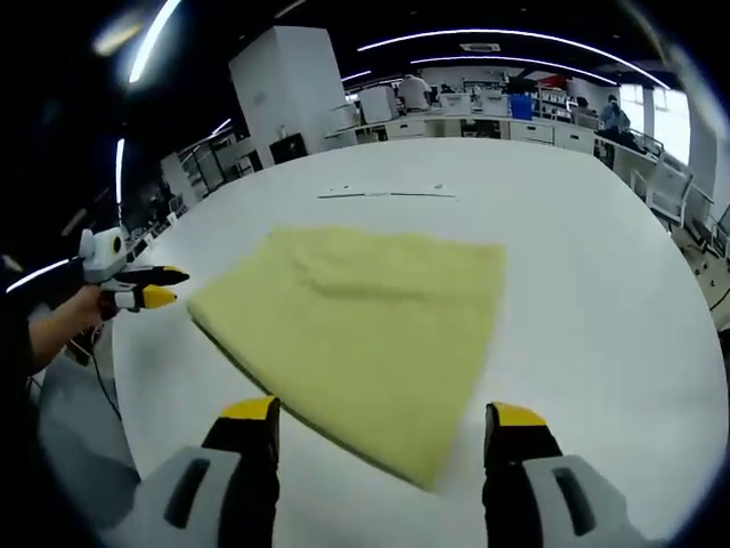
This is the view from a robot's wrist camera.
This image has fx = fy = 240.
The distance separating the thin pale strip at (388, 193) and the spot at (290, 370) is roughly 34.2 cm.
The z-distance from the camera to the spot at (262, 155) is 262.9 cm.
The spot at (440, 409) appears at a camera distance of 13.4 cm.
